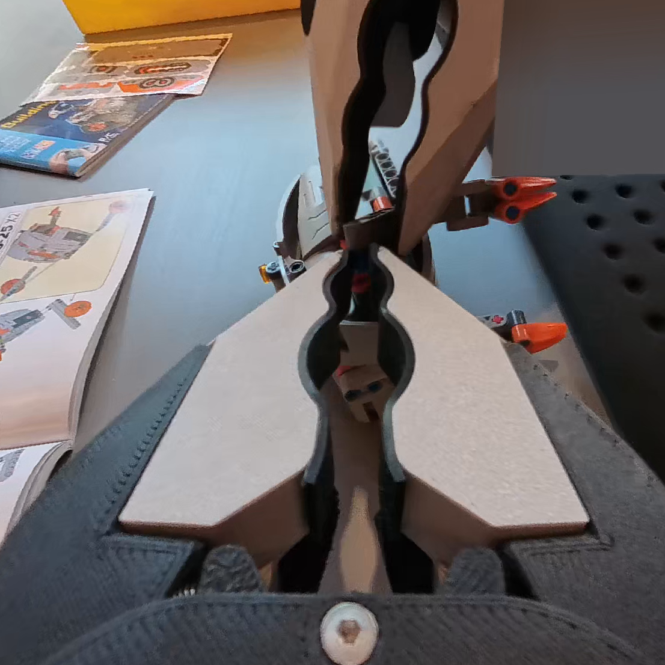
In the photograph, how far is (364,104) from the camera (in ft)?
0.485

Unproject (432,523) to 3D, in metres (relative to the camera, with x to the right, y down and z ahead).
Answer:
(0.014, 0.027, 0.070)

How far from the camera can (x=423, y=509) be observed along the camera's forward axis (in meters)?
0.070

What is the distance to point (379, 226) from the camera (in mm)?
149

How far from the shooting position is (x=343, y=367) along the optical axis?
0.167 m

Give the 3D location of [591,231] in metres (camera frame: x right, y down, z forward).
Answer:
(0.128, -0.050, 0.228)

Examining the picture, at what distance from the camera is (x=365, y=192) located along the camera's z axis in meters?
0.182

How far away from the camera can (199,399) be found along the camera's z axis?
0.087 meters

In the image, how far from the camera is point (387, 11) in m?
0.143

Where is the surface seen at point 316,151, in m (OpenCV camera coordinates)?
(-0.011, -0.129, 0.337)

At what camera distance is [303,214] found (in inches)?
7.68

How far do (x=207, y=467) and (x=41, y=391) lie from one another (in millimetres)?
187

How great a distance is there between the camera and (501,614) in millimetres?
53
